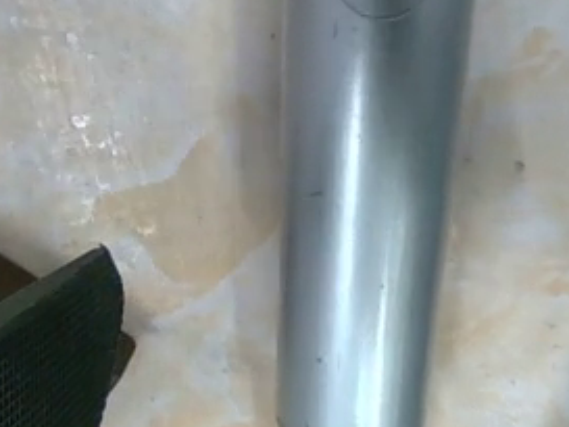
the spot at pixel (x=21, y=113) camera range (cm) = 18.9
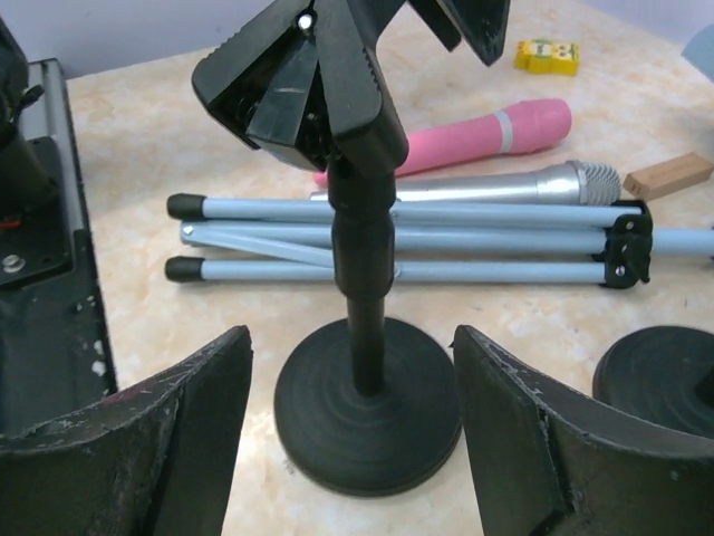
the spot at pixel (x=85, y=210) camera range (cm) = 42.0
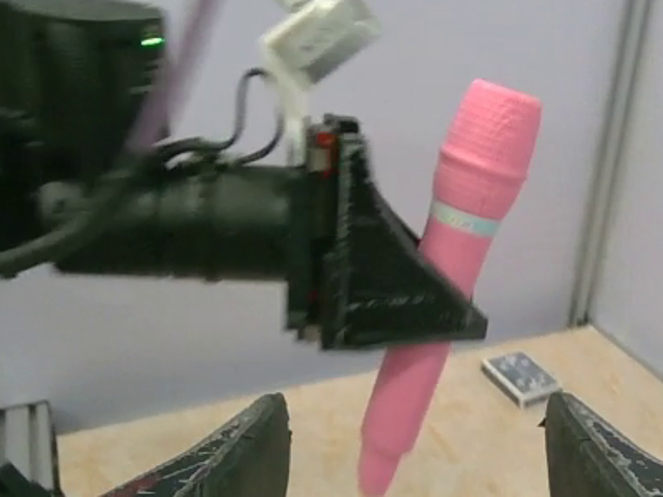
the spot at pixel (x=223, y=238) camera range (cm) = 32.2
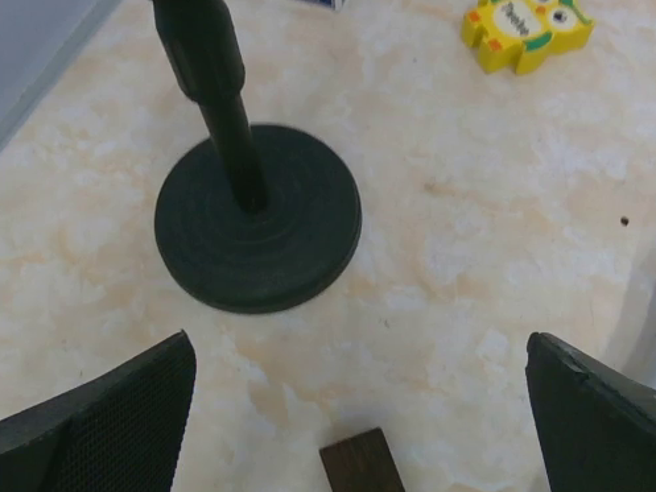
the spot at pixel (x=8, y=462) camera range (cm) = 7.1
